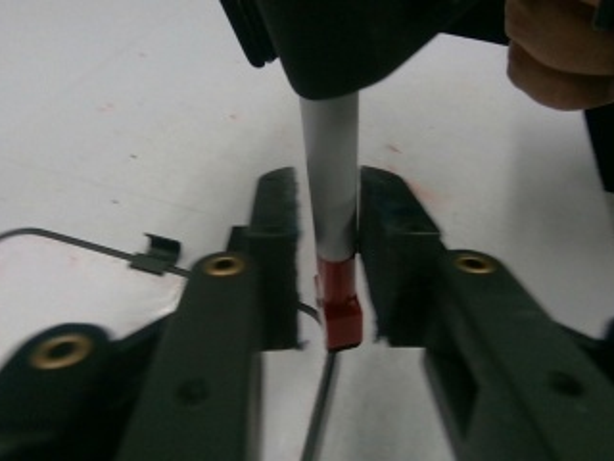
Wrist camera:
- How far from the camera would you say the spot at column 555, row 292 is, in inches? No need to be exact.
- 8 in
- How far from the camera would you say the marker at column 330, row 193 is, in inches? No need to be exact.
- 4 in
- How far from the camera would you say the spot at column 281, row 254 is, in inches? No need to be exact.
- 3 in
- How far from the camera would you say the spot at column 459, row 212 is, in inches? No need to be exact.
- 9 in
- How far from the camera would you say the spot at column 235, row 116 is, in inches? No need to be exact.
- 11 in
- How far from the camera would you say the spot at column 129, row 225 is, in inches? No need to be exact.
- 8 in
